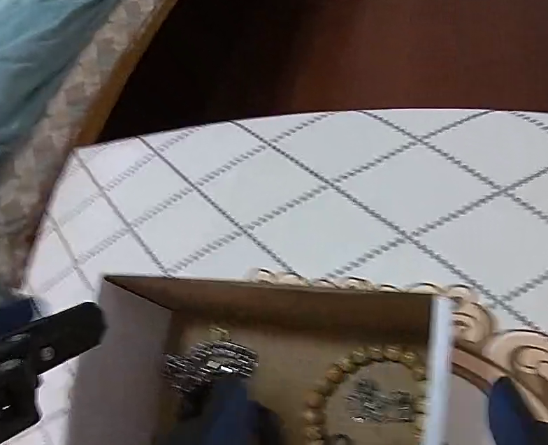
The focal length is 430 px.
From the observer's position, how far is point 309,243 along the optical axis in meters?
0.264

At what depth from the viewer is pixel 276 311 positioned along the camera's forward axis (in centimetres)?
21.4

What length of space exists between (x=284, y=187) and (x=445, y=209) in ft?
0.352

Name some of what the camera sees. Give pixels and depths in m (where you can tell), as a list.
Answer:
- small silver trinket (384,399): 0.203 m
- silver metal link bracelet (211,365)

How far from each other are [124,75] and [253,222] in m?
0.511

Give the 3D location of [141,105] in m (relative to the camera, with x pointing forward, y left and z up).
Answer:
(1.206, 0.400, 0.345)

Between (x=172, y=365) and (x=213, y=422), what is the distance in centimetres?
17.7

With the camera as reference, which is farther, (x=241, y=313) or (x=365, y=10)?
(x=365, y=10)

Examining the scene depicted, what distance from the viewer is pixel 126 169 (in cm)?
37.2

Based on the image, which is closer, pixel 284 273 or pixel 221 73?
pixel 284 273

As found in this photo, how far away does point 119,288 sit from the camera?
0.768 feet

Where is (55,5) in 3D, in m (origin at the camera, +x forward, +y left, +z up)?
(0.493, 0.320, 0.305)

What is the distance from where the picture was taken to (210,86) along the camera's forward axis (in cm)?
111.6

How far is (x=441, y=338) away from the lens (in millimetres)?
141

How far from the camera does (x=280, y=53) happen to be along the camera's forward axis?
1077mm

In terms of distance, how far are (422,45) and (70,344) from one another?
985 millimetres

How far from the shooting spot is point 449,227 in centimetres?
23.2

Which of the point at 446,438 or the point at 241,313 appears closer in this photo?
the point at 446,438
